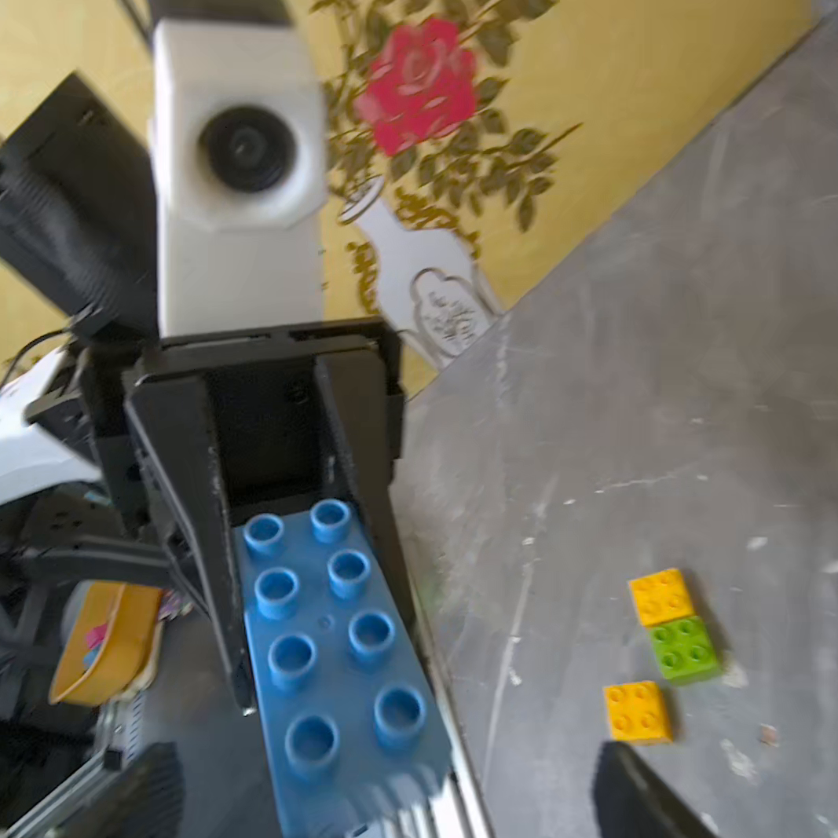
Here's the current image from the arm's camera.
For the next grasp on the green brick at 681,639, shift left or shift right? Tell me briefly. Confirmed: right.
Robot self-check: advance 75 mm in gripper direction; still short of the yellow brick at 634,702? (Y/N) Y
Give the vertical distance between the gripper's pointing direction and the blue lego brick at 356,737 in the hand-mounted camera view. Report lengths in mm. No need to be exact. Tell me briefly. Jog 4 mm up.
